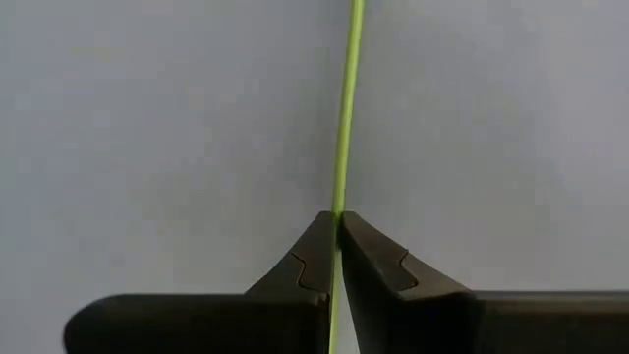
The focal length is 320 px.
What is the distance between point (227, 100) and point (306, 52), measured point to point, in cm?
around 3.5 cm

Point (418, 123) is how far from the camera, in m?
around 0.112 m

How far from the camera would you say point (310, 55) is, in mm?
around 116 mm

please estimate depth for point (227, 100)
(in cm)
around 12.1 cm

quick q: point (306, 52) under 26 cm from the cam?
yep

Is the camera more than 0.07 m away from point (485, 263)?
yep

